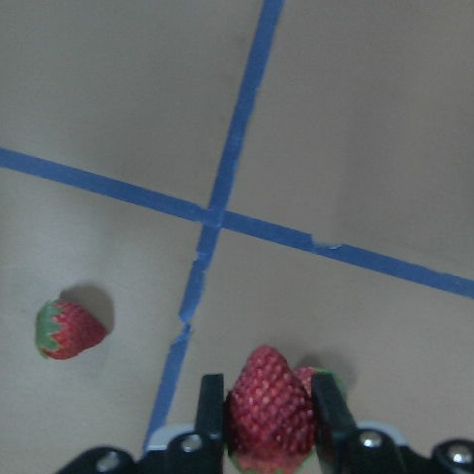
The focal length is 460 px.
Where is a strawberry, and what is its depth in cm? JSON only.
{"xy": [67, 330], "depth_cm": 23.4}
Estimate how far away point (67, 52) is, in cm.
23.4
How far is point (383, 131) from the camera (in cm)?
23.7
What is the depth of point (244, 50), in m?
0.232
